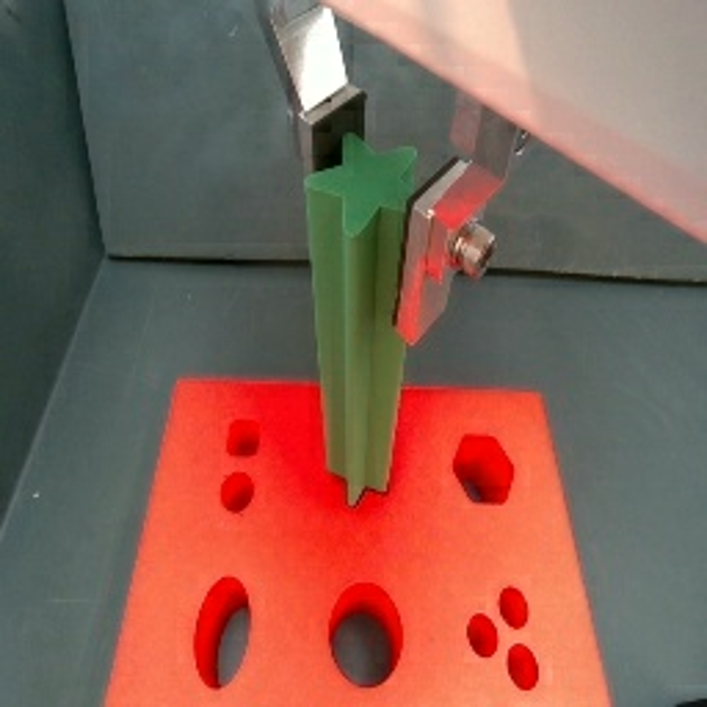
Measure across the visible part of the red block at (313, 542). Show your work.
Real size ≈ 23.0 cm
Opposite edges: (142, 542), (573, 542)
Apparent size = 573 - 142 = 431 px
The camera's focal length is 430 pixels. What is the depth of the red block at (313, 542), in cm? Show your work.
Distance from the camera = focal length × real size / apparent size = 430 × 23.0 / 431 = 22.9 cm
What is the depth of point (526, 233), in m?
0.38
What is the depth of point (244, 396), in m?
0.27
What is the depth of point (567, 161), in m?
0.36
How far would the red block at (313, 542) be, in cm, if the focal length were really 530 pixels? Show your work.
Distance from the camera = focal length × real size / apparent size = 530 × 23.0 / 431 = 28.3 cm
